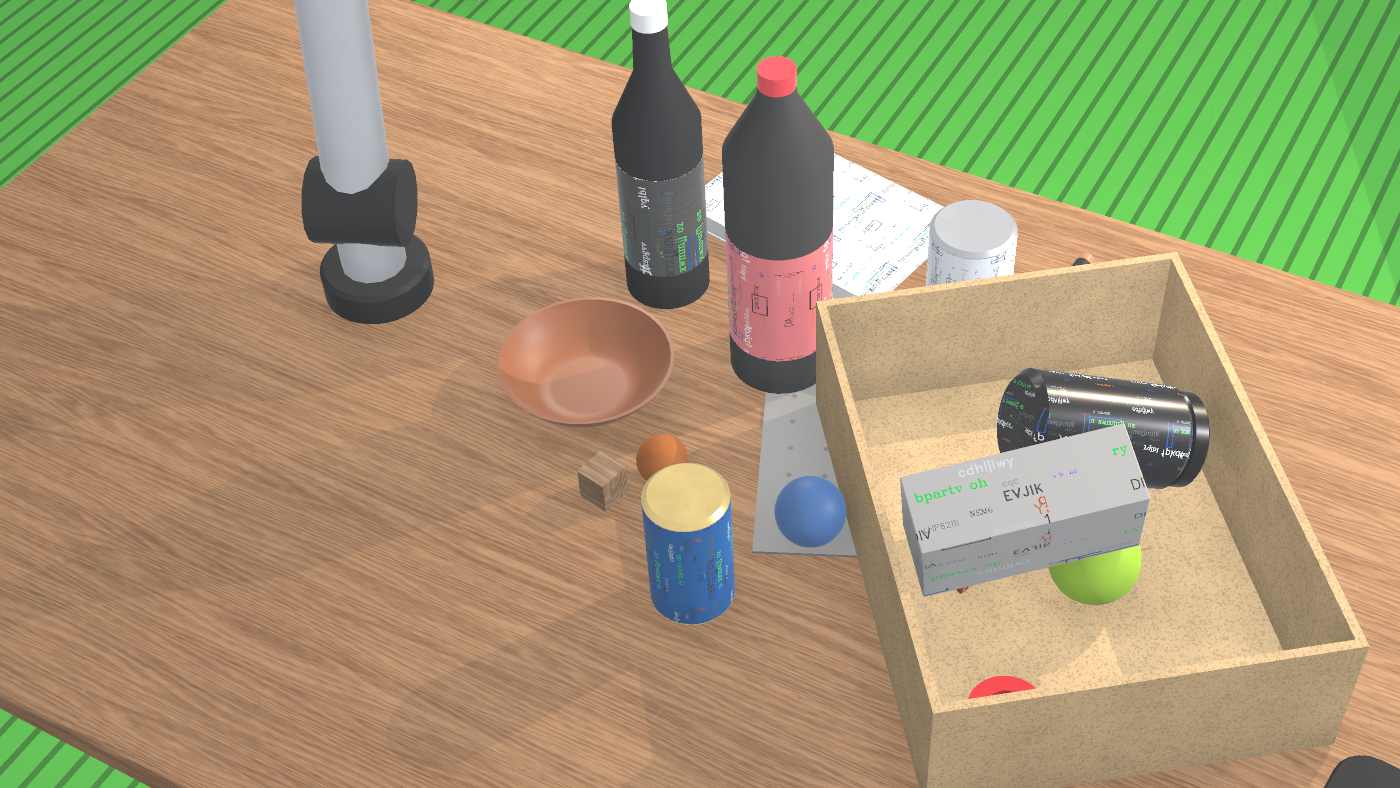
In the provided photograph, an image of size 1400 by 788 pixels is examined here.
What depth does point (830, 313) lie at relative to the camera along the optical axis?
151.8cm

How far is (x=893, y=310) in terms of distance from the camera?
60.12 inches

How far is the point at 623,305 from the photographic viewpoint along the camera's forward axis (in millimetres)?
1648

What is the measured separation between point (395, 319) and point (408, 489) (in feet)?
0.656

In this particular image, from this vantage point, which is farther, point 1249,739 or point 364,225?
point 364,225

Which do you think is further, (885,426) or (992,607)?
(885,426)

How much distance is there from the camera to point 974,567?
1.358 meters

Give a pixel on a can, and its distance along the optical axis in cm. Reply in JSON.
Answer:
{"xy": [689, 543], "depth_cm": 137.4}

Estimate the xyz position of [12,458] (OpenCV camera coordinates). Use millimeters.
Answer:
(-585, 55, 1601)

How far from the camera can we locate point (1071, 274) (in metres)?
1.528

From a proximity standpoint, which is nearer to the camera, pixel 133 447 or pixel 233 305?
pixel 133 447

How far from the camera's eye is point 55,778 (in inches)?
95.77

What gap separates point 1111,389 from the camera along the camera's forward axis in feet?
4.667

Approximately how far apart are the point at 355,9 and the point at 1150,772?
0.855m

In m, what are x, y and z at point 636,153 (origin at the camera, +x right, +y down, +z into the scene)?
(-0.053, -0.200, 1.567)

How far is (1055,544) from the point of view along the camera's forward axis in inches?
53.16

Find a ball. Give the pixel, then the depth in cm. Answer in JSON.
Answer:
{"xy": [810, 511], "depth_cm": 145.6}

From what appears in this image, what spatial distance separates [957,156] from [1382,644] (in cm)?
189.5
